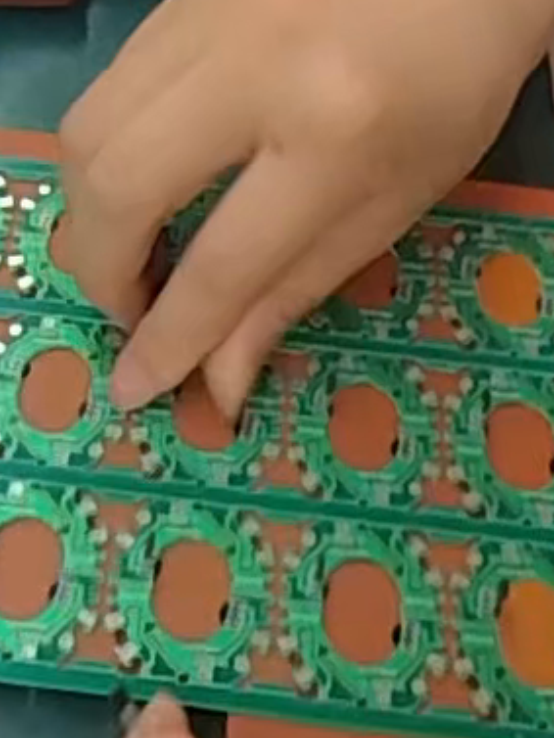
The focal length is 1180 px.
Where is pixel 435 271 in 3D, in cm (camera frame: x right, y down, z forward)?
(3.8, -2.4, 28.8)

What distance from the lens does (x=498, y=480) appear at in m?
0.266

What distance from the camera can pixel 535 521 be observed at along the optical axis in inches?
10.37

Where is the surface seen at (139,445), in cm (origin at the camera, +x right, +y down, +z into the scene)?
(-3.0, 1.6, 26.0)

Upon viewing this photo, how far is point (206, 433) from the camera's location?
0.262 metres

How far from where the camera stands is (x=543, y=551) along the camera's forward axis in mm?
260

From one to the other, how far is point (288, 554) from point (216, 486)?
2.0cm

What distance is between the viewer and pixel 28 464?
0.834ft

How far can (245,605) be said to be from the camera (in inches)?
9.77

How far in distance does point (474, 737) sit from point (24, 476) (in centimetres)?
10.1

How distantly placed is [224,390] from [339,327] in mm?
37

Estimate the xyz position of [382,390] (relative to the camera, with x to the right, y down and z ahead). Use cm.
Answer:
(2.3, 0.4, 27.2)

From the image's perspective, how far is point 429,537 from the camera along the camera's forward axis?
0.850 ft

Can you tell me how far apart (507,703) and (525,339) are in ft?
0.262

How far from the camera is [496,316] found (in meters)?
0.285

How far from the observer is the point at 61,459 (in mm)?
256
